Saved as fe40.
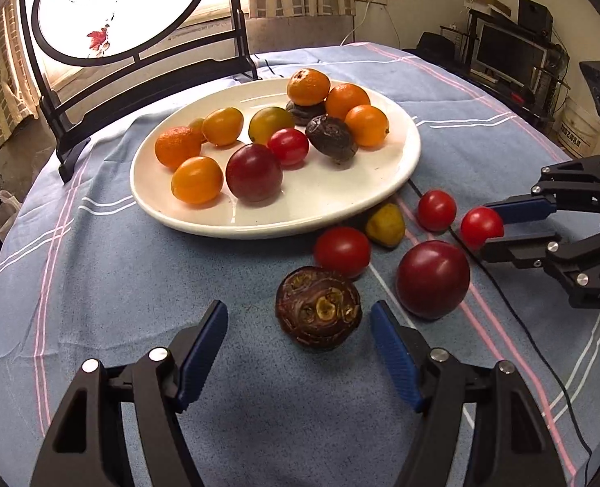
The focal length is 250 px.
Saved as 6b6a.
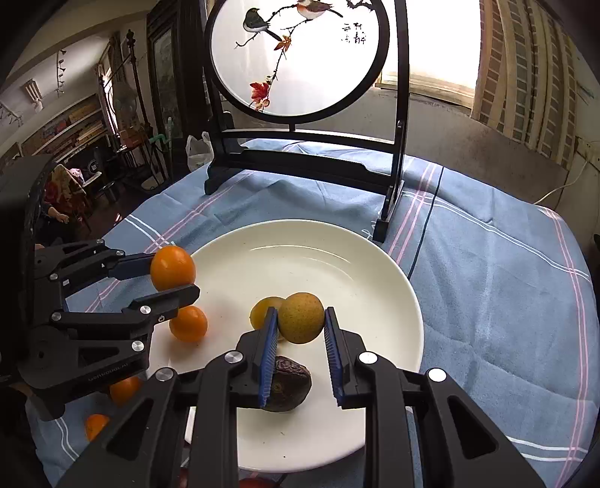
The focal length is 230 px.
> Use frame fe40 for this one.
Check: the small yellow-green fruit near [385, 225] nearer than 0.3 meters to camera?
yes
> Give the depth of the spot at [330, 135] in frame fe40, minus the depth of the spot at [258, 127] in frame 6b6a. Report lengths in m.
-0.966
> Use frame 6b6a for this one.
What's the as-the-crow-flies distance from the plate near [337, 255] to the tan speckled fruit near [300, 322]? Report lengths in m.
0.149
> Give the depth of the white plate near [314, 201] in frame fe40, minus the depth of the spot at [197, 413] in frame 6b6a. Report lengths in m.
0.124
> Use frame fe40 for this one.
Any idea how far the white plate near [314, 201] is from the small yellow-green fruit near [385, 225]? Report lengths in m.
0.054
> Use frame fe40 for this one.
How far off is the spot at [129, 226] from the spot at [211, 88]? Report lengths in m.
0.332
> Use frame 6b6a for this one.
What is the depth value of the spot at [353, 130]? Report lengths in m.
0.930
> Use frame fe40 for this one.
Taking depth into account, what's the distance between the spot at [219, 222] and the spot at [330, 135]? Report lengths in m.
0.099
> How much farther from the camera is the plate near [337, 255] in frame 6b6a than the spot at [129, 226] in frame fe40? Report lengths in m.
0.073
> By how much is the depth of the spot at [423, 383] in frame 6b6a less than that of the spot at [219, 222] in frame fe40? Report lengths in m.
0.098
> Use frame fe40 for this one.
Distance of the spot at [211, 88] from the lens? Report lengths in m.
0.374
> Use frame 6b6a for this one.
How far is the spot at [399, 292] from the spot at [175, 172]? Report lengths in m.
1.776
